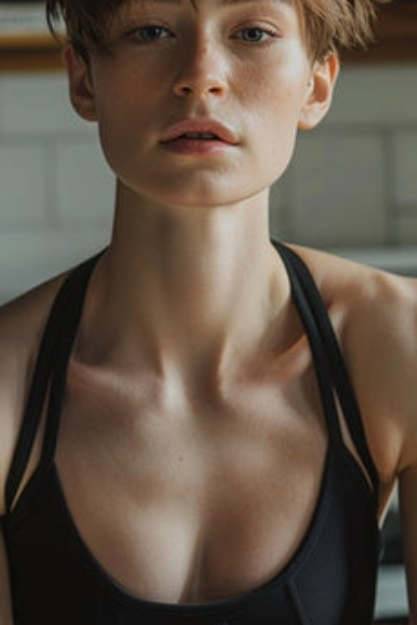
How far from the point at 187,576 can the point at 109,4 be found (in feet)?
1.13

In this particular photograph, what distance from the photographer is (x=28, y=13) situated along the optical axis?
2.12 metres

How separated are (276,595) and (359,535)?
0.08 meters

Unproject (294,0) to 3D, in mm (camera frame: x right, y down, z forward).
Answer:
(50, -181, 937)

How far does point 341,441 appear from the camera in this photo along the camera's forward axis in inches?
39.6

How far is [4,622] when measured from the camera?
3.18 feet

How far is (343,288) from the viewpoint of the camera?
41.7 inches

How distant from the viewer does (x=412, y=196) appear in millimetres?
2445

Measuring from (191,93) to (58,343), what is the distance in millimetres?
206

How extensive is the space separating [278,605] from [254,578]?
23 mm

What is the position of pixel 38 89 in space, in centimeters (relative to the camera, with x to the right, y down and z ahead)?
(-25, -33, 236)

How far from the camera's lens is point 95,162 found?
2.38 meters

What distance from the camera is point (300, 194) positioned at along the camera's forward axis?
7.93 ft

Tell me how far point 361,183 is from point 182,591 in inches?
59.9

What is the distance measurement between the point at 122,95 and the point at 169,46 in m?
0.04

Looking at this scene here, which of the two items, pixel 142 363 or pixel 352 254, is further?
pixel 352 254

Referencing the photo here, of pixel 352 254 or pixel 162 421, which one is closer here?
pixel 162 421

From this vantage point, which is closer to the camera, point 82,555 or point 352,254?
point 82,555

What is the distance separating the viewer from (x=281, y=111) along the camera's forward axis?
0.93m

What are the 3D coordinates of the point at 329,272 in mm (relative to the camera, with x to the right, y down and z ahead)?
(80, -27, 1076)

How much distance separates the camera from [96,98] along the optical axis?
95cm
